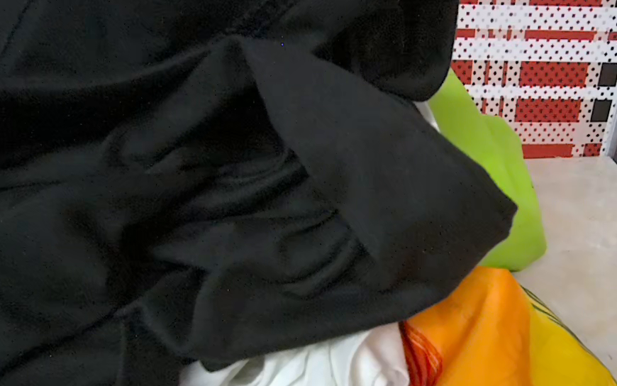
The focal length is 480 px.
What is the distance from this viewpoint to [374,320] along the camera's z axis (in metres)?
0.142

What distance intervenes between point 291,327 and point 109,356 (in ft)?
0.148

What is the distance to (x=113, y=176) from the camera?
131 mm

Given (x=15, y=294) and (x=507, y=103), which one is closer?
(x=15, y=294)

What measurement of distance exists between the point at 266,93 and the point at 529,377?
139mm

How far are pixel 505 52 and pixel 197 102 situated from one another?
0.395 metres

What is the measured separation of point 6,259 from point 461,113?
0.680 feet

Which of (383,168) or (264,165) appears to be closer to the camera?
(383,168)

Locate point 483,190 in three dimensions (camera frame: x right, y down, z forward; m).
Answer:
(0.048, -0.001, 0.124)

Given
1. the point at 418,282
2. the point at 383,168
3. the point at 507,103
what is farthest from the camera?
the point at 507,103

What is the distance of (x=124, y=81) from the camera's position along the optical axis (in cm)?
13.0

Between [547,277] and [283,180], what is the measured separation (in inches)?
9.29

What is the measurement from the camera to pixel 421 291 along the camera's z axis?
0.142m

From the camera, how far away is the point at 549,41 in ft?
1.414

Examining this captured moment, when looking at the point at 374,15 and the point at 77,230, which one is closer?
the point at 77,230

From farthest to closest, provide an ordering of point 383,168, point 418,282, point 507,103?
1. point 507,103
2. point 418,282
3. point 383,168

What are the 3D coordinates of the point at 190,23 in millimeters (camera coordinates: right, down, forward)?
(-28, -39, 136)

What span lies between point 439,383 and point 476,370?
14 millimetres

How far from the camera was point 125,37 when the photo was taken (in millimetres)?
139

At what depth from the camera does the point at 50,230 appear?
0.121 metres

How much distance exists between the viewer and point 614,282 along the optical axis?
28.1 centimetres

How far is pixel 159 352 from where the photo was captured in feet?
0.434

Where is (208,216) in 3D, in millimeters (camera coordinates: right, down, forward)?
(-26, 7, 142)
